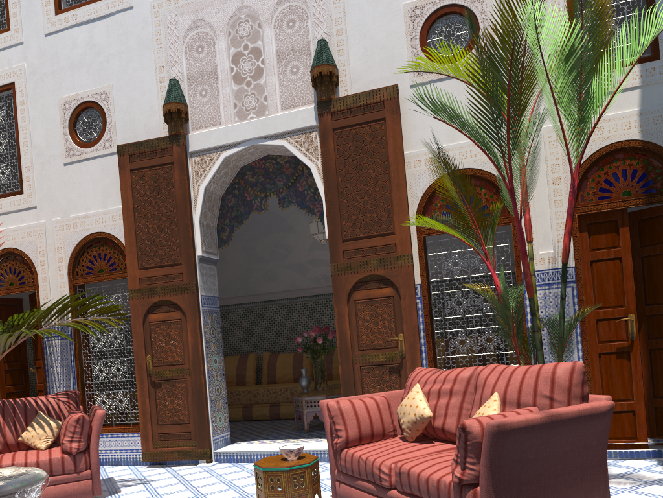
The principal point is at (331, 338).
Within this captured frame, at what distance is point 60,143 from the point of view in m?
4.76

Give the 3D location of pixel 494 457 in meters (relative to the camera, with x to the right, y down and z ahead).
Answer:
(0.54, 0.39, 1.89)

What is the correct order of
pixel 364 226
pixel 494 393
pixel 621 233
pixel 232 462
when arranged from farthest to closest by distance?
pixel 232 462 > pixel 364 226 > pixel 621 233 > pixel 494 393

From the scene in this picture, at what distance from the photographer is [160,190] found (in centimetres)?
436

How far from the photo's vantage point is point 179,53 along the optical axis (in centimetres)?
437

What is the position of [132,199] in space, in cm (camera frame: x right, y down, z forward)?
(-155, -108, 441)

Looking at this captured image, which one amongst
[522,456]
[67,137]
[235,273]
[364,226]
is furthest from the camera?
[235,273]

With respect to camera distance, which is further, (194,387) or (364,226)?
(194,387)

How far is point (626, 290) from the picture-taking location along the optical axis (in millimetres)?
3452

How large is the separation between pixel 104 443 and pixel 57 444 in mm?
966

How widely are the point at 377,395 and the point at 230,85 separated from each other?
2.66 metres

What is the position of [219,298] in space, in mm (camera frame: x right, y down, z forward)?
(-1360, -488, 6905)

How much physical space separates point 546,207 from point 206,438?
2.88 m

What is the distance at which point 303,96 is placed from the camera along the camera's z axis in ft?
13.3

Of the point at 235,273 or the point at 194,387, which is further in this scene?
the point at 235,273

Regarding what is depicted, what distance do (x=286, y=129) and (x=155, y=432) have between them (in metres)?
2.49

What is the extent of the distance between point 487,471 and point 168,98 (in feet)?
12.2

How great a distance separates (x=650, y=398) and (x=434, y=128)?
221cm

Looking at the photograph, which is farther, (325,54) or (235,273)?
(235,273)

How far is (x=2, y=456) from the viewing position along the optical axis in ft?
11.4

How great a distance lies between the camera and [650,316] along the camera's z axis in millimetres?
3515

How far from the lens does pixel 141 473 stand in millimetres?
4250

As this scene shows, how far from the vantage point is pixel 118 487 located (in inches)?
151
